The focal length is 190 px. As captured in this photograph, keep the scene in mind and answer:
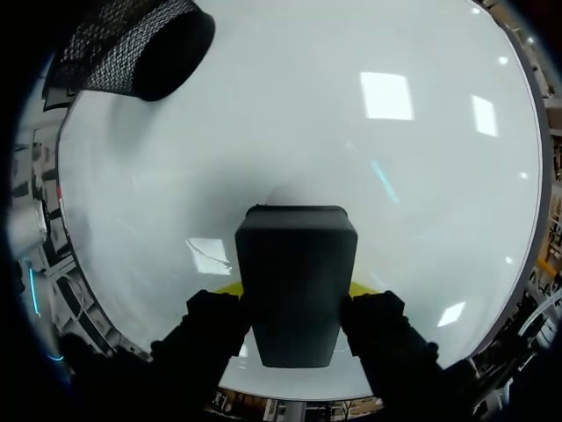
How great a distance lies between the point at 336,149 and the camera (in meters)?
0.09

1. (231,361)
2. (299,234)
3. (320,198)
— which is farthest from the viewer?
(231,361)

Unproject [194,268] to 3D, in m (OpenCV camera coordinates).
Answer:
(-0.074, 0.044, 0.122)

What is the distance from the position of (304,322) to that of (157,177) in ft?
0.44

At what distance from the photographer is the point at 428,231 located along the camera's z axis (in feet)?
0.30

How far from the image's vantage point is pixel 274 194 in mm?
98

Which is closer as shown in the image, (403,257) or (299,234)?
(299,234)

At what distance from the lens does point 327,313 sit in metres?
0.09

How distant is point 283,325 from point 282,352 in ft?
0.09

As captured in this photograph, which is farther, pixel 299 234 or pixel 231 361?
pixel 231 361

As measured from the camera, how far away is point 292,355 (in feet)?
0.31

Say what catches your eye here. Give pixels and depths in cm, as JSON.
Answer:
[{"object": "eraser", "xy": [296, 282], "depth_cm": 7.9}]

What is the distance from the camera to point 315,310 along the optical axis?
0.274 feet

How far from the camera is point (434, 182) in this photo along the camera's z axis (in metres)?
0.08

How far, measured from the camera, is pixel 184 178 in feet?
0.34

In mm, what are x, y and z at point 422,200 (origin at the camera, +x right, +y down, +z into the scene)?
(76, -7, 88)

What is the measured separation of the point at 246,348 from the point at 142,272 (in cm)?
13.3

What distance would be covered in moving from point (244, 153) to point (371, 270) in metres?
0.10
